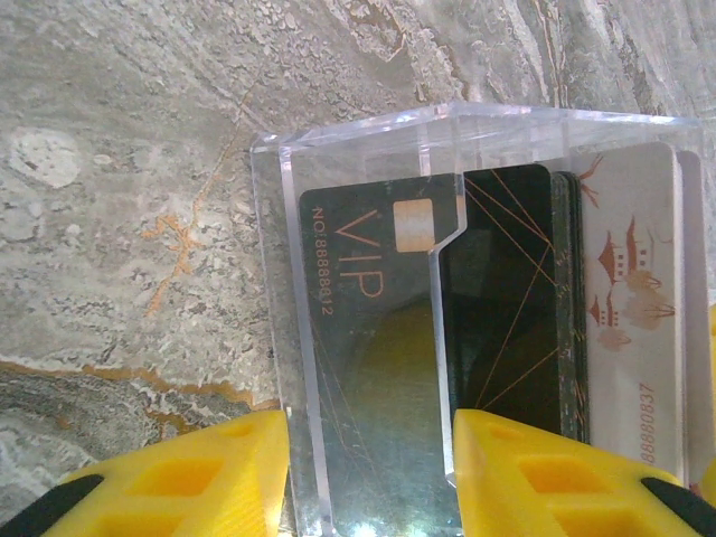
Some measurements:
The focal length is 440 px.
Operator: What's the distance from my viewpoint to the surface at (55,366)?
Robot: Around 7.9 cm
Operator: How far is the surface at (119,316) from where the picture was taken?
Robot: Around 8.6 cm
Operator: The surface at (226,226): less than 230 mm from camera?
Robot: Yes
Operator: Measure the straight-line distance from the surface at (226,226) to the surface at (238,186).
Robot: Around 1.0 cm
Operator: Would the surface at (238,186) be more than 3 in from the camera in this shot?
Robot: Yes
